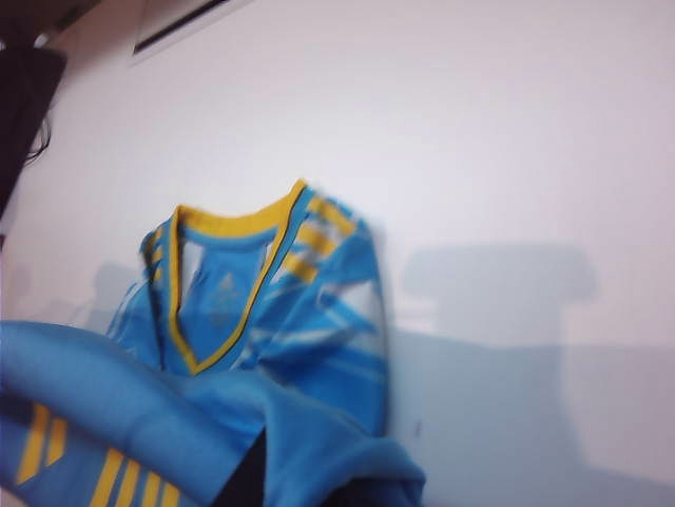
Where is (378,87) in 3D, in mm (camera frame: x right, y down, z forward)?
(23, -110, 321)

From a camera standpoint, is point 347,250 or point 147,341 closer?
point 347,250

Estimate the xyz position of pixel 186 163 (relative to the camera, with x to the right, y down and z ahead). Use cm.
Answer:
(-14.6, -8.2, 44.7)

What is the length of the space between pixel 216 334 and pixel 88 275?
24.6 centimetres

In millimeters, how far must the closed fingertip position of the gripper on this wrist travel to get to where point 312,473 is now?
16

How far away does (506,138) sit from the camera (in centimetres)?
25.4

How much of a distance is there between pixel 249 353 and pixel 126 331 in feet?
0.55

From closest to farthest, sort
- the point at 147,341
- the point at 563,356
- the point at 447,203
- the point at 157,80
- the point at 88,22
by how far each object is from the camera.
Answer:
the point at 563,356 → the point at 447,203 → the point at 147,341 → the point at 157,80 → the point at 88,22

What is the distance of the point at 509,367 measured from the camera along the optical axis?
0.22 metres

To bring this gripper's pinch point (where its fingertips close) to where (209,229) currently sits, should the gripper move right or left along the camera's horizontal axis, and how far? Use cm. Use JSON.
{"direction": "left", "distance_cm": 9.9}

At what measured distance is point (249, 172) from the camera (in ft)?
1.26

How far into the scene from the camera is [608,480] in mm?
187

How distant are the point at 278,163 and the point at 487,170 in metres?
0.17

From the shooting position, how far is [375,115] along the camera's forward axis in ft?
1.04

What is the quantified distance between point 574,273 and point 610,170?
0.05 m

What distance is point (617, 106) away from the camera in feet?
0.73

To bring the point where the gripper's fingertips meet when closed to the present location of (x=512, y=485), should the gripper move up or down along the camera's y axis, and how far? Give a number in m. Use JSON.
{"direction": "down", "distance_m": 0.063}

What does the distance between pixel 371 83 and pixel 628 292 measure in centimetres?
20.6

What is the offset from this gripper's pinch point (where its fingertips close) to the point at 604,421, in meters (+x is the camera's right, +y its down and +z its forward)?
(0.114, 0.031, 0.098)

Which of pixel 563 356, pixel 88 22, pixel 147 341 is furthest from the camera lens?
pixel 88 22

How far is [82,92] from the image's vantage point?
0.66 meters

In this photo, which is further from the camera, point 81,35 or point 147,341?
point 81,35

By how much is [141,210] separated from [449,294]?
0.34 metres

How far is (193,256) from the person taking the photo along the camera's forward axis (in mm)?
391

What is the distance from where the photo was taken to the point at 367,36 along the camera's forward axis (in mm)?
341

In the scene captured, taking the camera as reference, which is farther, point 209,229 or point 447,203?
point 209,229

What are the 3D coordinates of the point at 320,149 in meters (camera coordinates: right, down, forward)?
(-0.017, -0.073, 0.340)
